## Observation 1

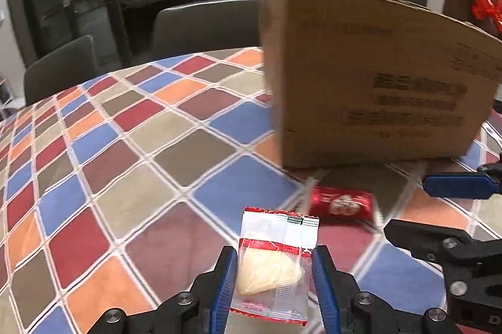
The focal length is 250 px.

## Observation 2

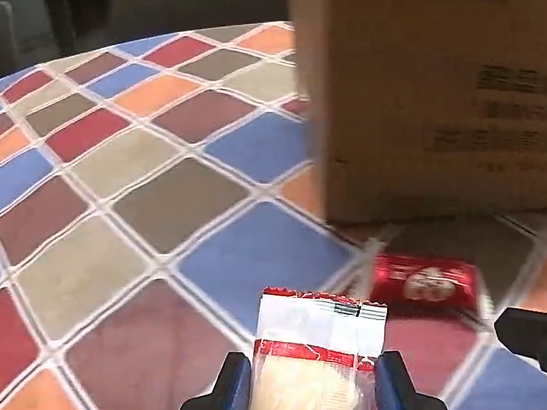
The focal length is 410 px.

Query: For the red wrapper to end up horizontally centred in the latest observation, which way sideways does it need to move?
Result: left
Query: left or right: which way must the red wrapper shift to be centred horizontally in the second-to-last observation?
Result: left
